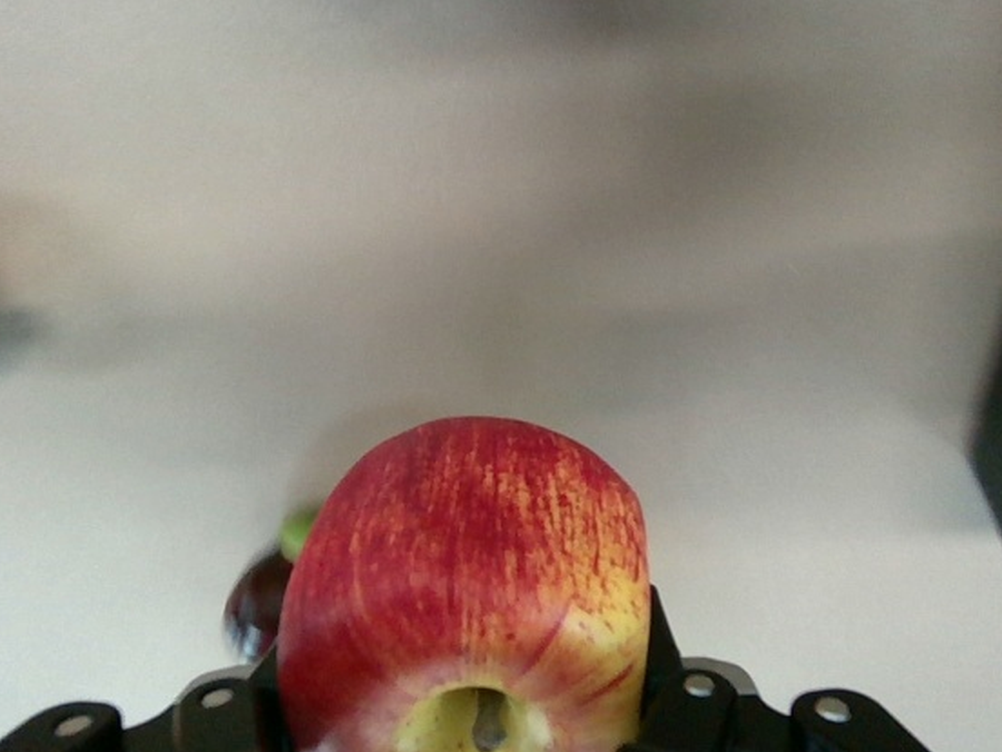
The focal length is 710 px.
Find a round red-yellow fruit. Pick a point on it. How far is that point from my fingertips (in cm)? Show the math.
Where the fingertips would meet: pixel (484, 619), depth ≈ 16.4 cm
Round red-yellow fruit: pixel (469, 609), depth ≈ 10.5 cm
Forward = object depth - fingertip depth = 10.5 - 16.4 = -5.9 cm
Right of the fingertips ≈ 0.1 cm
Down from the fingertips ≈ -2.4 cm
Distance = √(forward² + right² + down²) = √((-5.9)² + 0.1² + (-2.4)²) = 6.4 cm
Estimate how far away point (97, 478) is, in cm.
29.2
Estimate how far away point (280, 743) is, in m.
0.09
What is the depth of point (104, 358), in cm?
25.2
